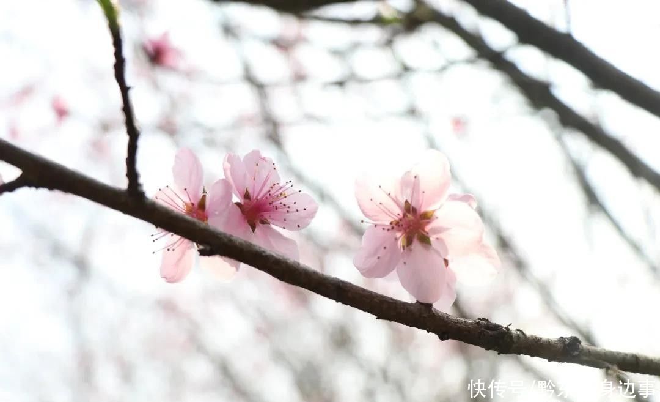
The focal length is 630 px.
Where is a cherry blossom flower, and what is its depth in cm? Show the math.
Pixel: (423, 233)
Edge pixels: (363, 180), (462, 281)
Size in pixels = sqrt((462 - 363)^2 + (281 - 180)^2) = 141 px
Real size ≈ 3.5 cm
Distance = focal length * real size / size in pixels = 630 * 3.5 / 141 = 15.6 cm
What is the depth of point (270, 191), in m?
0.164
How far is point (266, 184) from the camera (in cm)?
16.5
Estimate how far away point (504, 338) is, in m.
0.139
